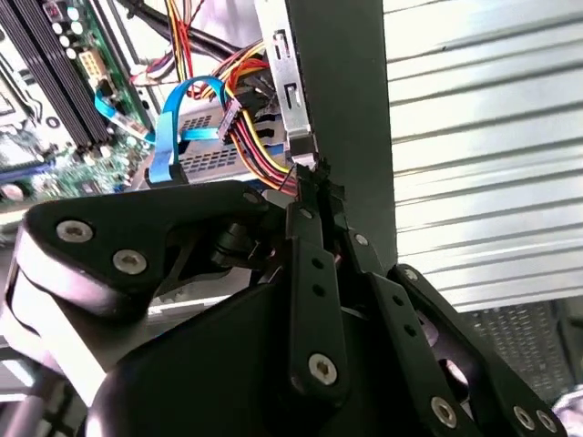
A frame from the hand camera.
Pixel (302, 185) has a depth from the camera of 14.3 centimeters.
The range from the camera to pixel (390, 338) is 8.0 centimeters.
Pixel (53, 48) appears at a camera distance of 28.7 centimeters.
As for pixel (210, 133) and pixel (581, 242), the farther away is pixel (581, 242).
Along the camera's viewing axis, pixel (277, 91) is 16.4 centimeters out.
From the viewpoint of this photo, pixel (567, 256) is 46.3 centimeters away.
